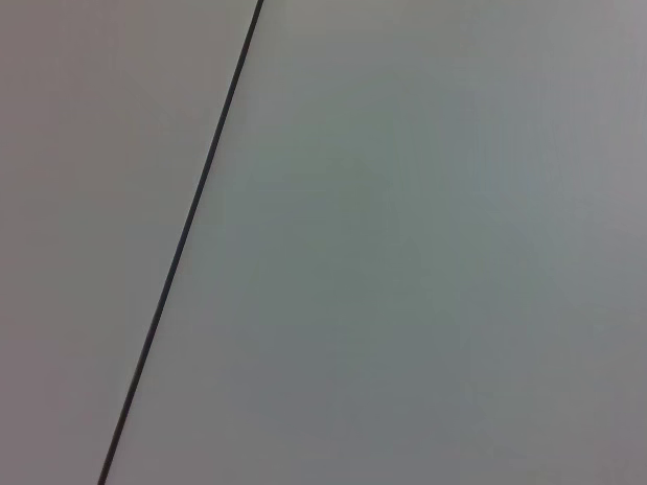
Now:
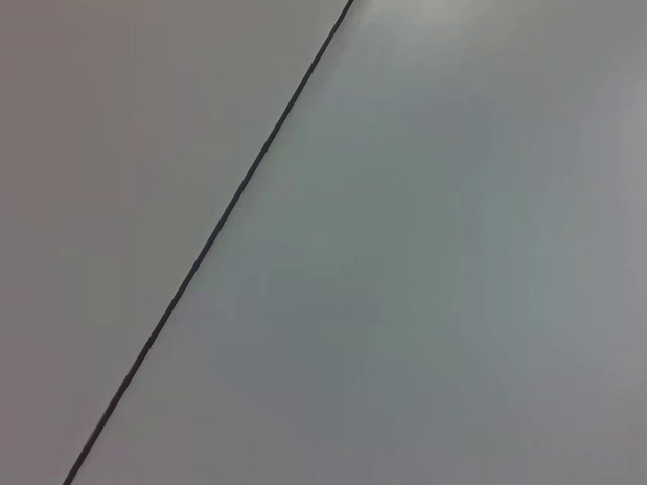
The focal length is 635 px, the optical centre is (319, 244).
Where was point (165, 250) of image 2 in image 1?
[162, 182]
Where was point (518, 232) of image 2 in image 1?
[518, 91]
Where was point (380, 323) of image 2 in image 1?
[393, 212]
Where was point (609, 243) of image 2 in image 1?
[614, 82]
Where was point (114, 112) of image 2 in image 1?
[75, 50]
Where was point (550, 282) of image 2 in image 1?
[559, 136]
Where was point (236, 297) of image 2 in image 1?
[243, 215]
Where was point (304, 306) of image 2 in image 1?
[313, 211]
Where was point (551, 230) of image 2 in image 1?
[551, 81]
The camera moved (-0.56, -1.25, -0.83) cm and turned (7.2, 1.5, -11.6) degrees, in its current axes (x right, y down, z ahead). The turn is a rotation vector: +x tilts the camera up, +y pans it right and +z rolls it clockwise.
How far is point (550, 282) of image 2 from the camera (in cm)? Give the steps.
In image 1: (559, 136)
Lens distortion: small
Without the rotation = (559, 136) rotated by (-7.2, -1.5, 11.6) degrees = (547, 265)
Shift in y = 265 - 282 = -17 px
Pixels from centre = 265 - 244 = 21 px
Depth = (focal length × move down - pixels from centre × move ahead) / shift = (635 × (-1.25) - 21 × (-0.83)) / (-17) = (-793.75 - (-17.43)) / (-17) = -776.32 / (-17) = 45.7 cm
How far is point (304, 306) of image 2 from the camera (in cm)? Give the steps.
In image 1: (313, 211)
Lens distortion: small
Without the rotation = (313, 211) rotated by (-7.2, -1.5, 11.6) degrees = (295, 288)
Shift in y = 288 - 306 = -18 px
Pixels from centre = 288 - 244 = 44 px
Depth = (focal length × move down - pixels from centre × move ahead) / shift = (635 × (-1.25) - 44 × (-0.83)) / (-18) = (-793.75 - (-36.52)) / (-18) = -757.23 / (-18) = 42.1 cm
